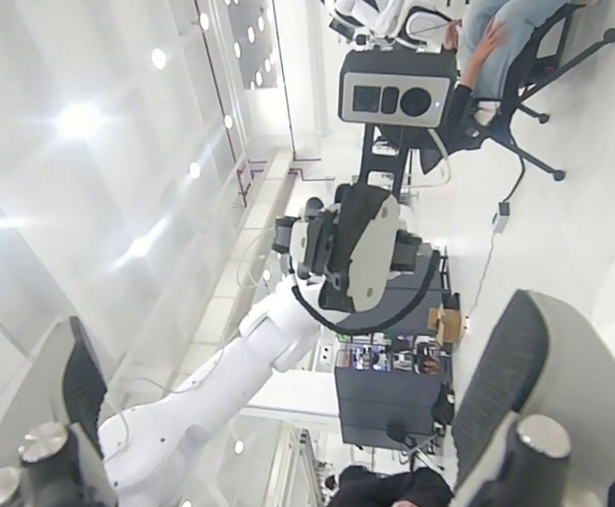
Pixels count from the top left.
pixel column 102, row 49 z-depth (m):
4.12
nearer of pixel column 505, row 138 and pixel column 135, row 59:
pixel column 505, row 138
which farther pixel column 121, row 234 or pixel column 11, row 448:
pixel column 121, row 234
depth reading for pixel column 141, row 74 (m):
4.57
